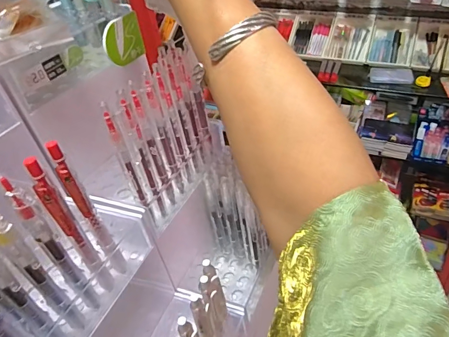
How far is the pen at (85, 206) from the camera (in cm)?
26.3
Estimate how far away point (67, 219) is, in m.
0.247
